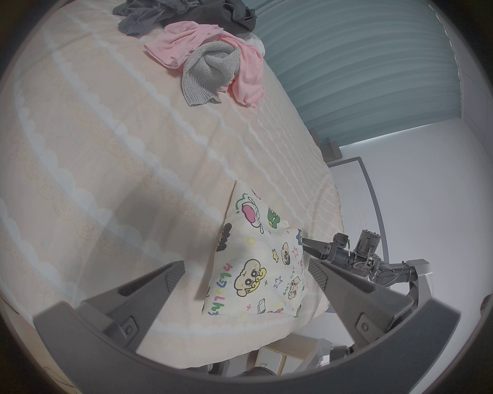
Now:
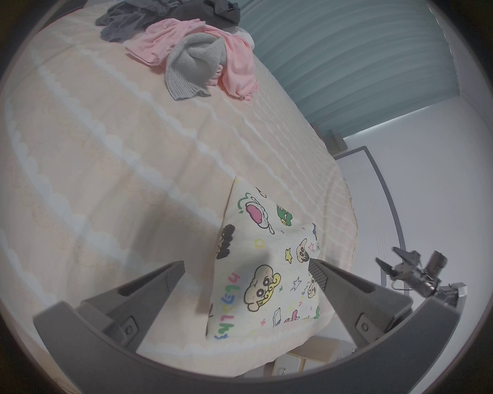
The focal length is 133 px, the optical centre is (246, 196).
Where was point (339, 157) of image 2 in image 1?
[333, 165]
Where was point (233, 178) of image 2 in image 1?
[234, 182]
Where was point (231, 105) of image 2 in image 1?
[238, 113]
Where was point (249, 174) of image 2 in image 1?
[250, 179]
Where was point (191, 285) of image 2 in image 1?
[198, 273]
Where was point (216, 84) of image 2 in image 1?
[226, 90]
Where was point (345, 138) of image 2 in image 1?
[341, 147]
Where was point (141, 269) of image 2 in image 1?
[159, 258]
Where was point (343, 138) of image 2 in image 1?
[339, 147]
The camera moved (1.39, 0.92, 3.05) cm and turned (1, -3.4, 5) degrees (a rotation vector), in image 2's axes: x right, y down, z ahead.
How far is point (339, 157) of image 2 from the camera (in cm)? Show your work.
Same point in image 1: (333, 165)
Lens distortion: too large to triangulate
Depth: about 128.7 cm
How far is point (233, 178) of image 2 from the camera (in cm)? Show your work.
Same point in image 1: (234, 182)
Lens distortion: small
With the camera's turn undone = (234, 182) rotated by (-1, 3.4, -5) degrees = (241, 185)
Shift in x = 241 - 233 = 8 px, too small to triangulate
Depth: about 19.8 cm
